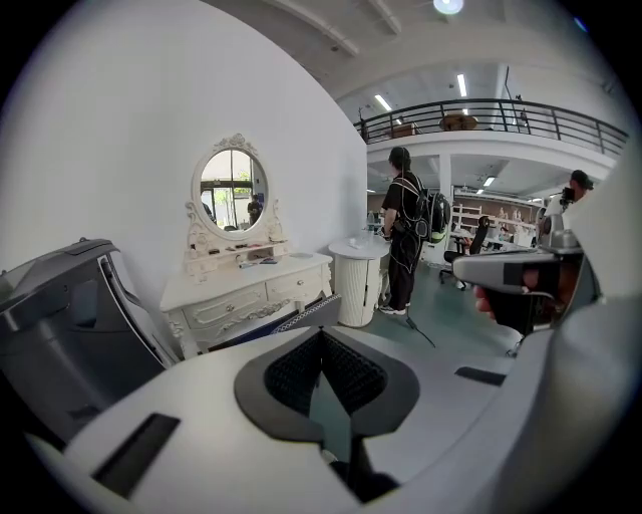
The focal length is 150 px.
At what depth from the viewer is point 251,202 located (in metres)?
0.987

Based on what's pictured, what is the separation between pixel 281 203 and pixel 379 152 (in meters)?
3.596

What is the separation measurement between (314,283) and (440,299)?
74.46 inches

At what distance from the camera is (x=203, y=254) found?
772mm

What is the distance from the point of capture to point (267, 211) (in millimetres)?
1057

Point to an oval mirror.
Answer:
[231,191]

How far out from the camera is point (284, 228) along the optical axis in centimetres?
118.6

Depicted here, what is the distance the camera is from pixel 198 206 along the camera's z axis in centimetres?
73.4

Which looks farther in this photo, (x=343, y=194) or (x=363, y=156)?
(x=363, y=156)

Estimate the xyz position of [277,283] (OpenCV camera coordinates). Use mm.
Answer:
(-230, 155, 790)

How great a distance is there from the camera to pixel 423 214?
3.800 feet

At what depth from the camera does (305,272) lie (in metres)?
0.891

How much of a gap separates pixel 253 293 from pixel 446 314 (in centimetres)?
200.9

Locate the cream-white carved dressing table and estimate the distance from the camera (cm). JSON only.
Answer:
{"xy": [246, 290], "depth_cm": 67.3}

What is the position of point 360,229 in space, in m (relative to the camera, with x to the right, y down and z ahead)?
(0.565, -0.357, 2.041)

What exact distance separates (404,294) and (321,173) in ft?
5.005

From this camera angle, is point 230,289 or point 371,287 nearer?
point 230,289

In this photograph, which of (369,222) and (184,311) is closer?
(184,311)

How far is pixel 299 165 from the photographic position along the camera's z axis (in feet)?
3.820
